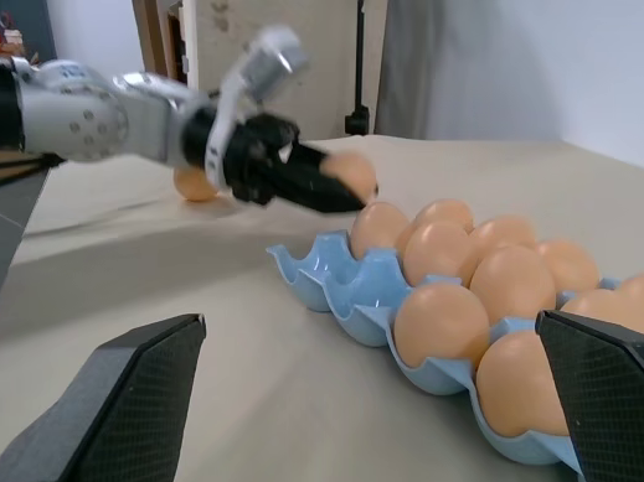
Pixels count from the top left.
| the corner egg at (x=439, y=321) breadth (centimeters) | 4.0 |
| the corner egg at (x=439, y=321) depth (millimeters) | 202 |
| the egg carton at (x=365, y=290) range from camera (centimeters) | 26.1 |
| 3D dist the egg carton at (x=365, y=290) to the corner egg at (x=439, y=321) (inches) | 2.7 |
